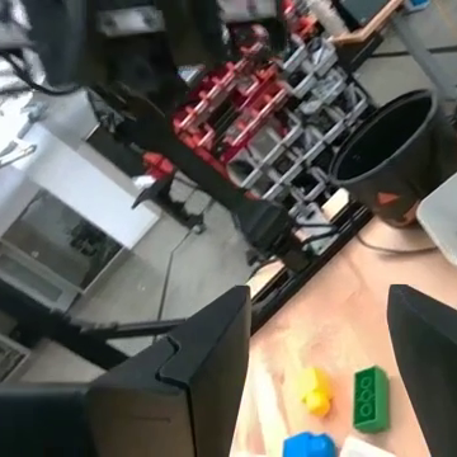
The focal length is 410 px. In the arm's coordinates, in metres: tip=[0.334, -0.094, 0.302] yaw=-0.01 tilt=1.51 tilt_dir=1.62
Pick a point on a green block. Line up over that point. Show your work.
Green block: pixel (371, 386)
Where the gripper would land: right of the image
Offset right in the image ≈ -0.128 m
Offset up in the image ≈ 0.243 m
Image right, in the arm's axes = (cos(yaw), sin(yaw)) = (cos(-0.01), sin(-0.01)) = (1.000, -0.010)
Image up, in the arm's axes = (-sin(yaw), cos(yaw)) = (0.010, 1.000)
Move = offset right * image right + offset up * image up = -0.128 * (1.000, -0.010) + 0.243 * (0.010, 1.000) = (-0.126, 0.244) m
Target = tip + move = (0.334, -0.094) + (-0.126, 0.244) = (0.208, 0.150) m
Distance to move = sqrt((-0.126)^2 + 0.244^2) = 0.275 m
Lined up before moving (within 0.02 m)? 0.275 >= 0.02, so no
